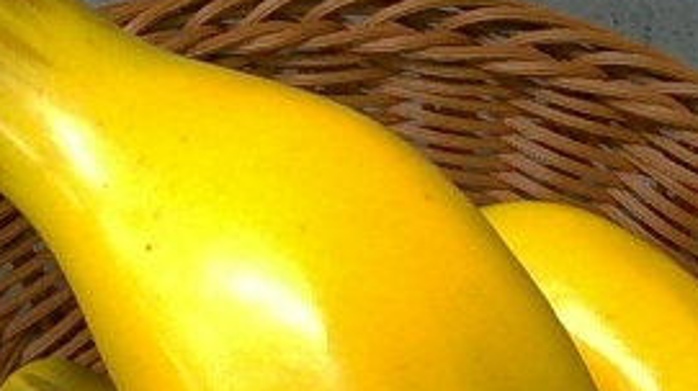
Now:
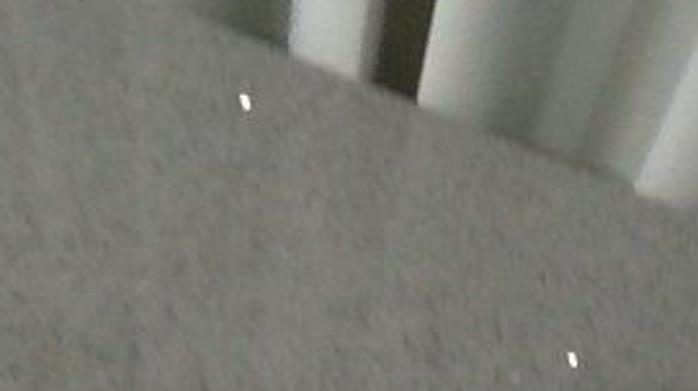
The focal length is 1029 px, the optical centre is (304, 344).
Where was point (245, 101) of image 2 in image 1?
out of view
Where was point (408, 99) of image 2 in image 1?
out of view
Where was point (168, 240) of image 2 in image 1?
out of view
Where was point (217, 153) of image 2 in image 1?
out of view
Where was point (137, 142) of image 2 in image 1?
out of view
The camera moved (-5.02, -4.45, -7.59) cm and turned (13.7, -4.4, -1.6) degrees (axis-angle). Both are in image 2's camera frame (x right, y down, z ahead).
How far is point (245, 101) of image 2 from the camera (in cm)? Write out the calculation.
Same point in image 1: out of view, so can't triangulate
Estimated depth: about 49.1 cm
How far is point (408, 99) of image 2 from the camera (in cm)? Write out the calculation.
Same point in image 1: out of view, so can't triangulate
Estimated depth: about 50.5 cm
